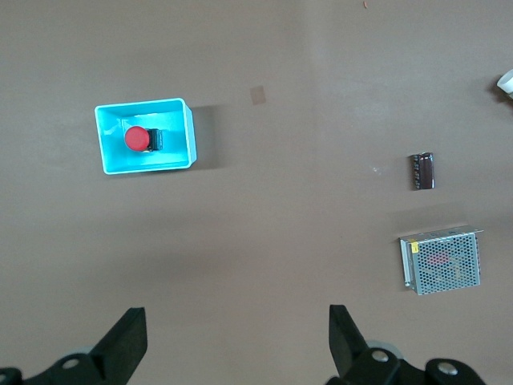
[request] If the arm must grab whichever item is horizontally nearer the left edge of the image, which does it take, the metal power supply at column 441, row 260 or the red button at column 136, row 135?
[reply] the red button
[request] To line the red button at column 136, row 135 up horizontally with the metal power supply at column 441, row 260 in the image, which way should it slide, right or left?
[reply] right
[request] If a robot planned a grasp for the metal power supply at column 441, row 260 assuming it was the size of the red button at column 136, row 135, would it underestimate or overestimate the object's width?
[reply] underestimate
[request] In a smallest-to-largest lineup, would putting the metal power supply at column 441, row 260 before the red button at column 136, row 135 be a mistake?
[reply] yes
